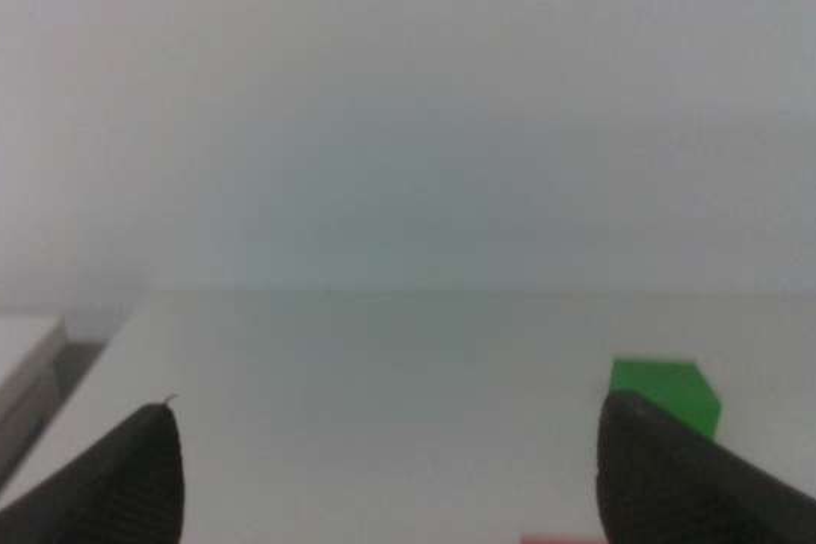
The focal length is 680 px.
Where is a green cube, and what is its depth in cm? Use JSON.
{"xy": [667, 383], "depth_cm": 45.1}
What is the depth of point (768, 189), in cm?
62.7
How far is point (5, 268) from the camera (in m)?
0.670
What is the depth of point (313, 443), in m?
0.437
